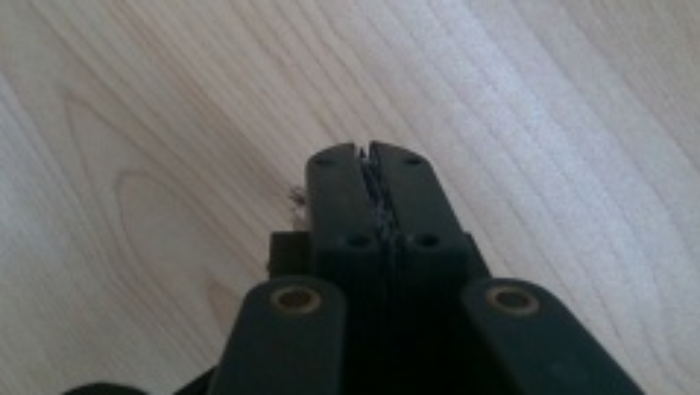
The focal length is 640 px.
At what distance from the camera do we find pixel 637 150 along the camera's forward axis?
0.621 ft

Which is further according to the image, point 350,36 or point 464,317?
point 350,36

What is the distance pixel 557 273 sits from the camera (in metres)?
0.193

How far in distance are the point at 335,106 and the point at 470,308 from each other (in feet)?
0.394

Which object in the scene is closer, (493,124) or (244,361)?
(244,361)

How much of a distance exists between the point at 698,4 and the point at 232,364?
180 mm

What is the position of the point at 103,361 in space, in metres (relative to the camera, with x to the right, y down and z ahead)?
(-0.076, 0.050, 0.193)

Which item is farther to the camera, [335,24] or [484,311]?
[335,24]

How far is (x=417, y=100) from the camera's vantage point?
18.6 centimetres

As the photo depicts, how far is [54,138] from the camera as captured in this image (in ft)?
0.607

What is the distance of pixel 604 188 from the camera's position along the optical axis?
0.190 m

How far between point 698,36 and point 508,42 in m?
0.054

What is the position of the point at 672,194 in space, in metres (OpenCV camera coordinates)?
(0.093, -0.001, 0.191)

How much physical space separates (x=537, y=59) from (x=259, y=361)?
149mm

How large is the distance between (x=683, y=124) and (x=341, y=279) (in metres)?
0.147

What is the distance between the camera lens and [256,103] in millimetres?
185

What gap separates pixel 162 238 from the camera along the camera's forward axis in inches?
7.44

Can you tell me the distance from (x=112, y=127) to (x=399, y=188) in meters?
0.116

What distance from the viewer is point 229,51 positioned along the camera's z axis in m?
0.183

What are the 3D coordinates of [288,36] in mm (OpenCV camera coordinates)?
(-18, -47, 183)

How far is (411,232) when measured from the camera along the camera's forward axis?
8.8 centimetres
